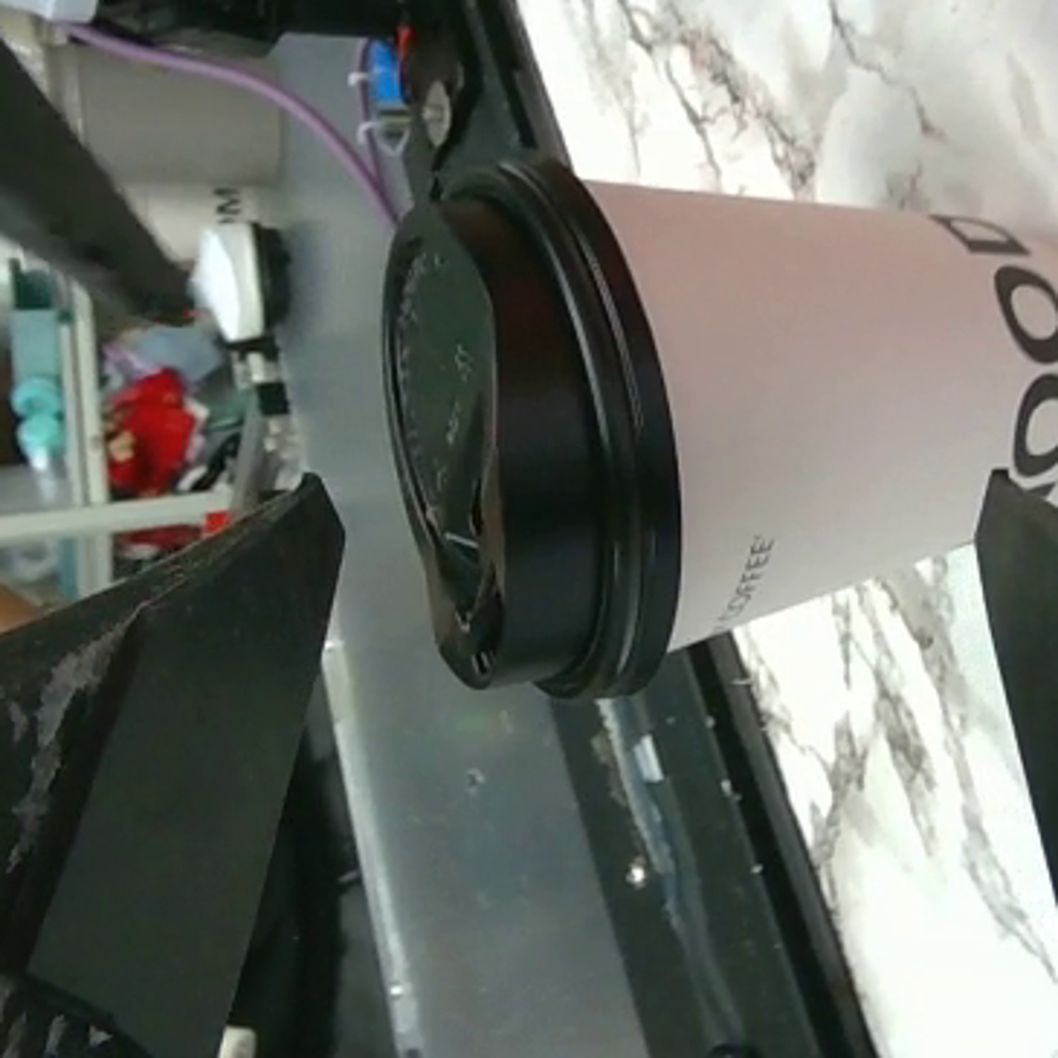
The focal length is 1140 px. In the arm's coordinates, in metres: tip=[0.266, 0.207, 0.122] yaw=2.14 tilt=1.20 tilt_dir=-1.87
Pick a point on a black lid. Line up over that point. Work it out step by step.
Black lid: pixel (523, 363)
Spot straight below the gripper: (692, 513)
Gap right in the picture ≈ -0.016 m
Gap up in the picture ≈ 0.020 m
Picture right, in the arm's axes = (cos(yaw), sin(yaw)) = (cos(2.14), sin(2.14)) = (-0.539, 0.842)
Picture up, in the arm's axes = (-sin(yaw), cos(yaw)) = (-0.842, -0.539)
Move = gap right · picture right + gap up · picture up = -0.016 · (-0.539, 0.842) + 0.020 · (-0.842, -0.539) = (-0.008, -0.024) m
Goal = tip + move = (0.266, 0.207) + (-0.008, -0.024) = (0.258, 0.183) m
Distance to move = √((-0.008)² + (-0.024)²) = 0.025 m
Lined up already (within 0.02 m)? 0.025 ≥ 0.02, so no
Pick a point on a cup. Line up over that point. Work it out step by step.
Cup: pixel (688, 413)
Spot straight below the gripper: (692, 513)
Gap right in the picture ≈ -0.005 m
Gap up in the picture ≈ 0.013 m
Picture right, in the arm's axes = (cos(yaw), sin(yaw)) = (cos(2.14), sin(2.14)) = (-0.539, 0.842)
Picture up, in the arm's axes = (-sin(yaw), cos(yaw)) = (-0.842, -0.539)
Move = gap right · picture right + gap up · picture up = -0.005 · (-0.539, 0.842) + 0.013 · (-0.842, -0.539) = (-0.008, -0.011) m
Goal = tip + move = (0.266, 0.207) + (-0.008, -0.011) = (0.258, 0.196) m
Distance to move = √((-0.008)² + (-0.011)²) = 0.014 m
Lined up already (within 0.02 m)? 0.014 < 0.02, so yes
